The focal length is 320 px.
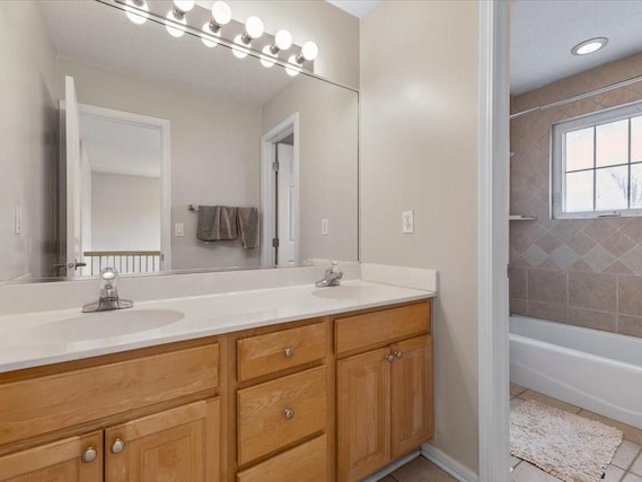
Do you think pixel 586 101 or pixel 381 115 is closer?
pixel 381 115

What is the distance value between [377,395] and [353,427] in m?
0.15

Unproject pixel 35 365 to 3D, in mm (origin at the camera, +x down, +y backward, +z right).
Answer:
(267, -680, -615)

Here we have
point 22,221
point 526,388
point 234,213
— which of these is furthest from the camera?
point 526,388

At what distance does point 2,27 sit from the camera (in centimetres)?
102

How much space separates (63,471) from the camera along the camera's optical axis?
722 millimetres

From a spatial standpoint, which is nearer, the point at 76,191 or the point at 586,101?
the point at 76,191

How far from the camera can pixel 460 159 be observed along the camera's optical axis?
1387 millimetres

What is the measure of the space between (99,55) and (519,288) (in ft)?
11.3

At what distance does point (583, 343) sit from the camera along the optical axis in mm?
2487

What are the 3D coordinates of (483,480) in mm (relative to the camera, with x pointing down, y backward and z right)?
(983, -1294, 668)

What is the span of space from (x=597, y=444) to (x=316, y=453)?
1.50 metres

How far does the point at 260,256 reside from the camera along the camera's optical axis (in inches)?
64.2

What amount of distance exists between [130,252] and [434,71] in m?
1.58

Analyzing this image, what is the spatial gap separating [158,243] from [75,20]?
0.90 m

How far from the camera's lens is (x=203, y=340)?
904 millimetres

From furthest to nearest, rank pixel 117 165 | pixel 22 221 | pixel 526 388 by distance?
1. pixel 526 388
2. pixel 117 165
3. pixel 22 221

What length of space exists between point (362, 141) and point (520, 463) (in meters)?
1.83

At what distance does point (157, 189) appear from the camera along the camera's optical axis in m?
1.38

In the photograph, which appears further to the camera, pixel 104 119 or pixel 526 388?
pixel 526 388

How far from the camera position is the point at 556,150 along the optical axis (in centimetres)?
271

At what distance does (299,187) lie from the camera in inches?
70.8

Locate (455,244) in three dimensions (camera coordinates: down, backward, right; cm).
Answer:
(1, -142, 60)
